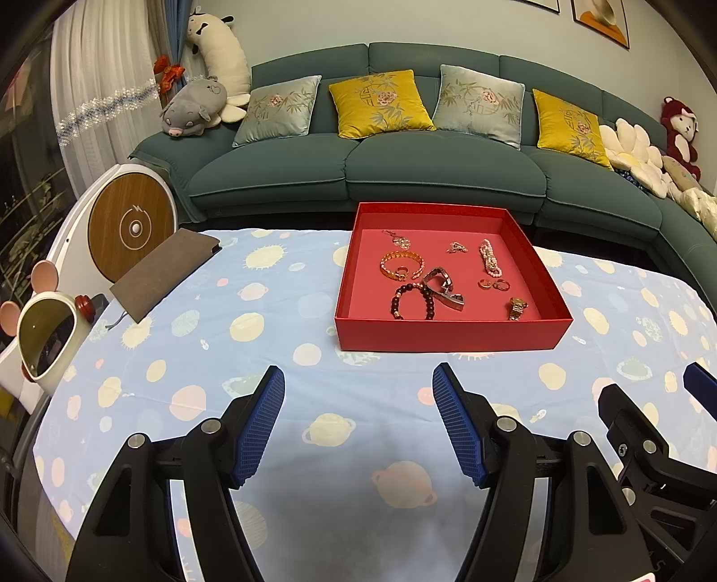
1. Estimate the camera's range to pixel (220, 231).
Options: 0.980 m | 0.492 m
0.492 m
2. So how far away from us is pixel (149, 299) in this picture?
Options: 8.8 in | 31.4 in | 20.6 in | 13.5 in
13.5 in
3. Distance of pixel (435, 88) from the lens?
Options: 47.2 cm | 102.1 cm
102.1 cm
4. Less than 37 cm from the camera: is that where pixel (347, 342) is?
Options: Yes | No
Yes
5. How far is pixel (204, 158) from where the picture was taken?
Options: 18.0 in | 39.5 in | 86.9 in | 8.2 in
39.5 in
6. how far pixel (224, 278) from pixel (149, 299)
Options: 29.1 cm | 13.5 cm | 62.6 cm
13.5 cm
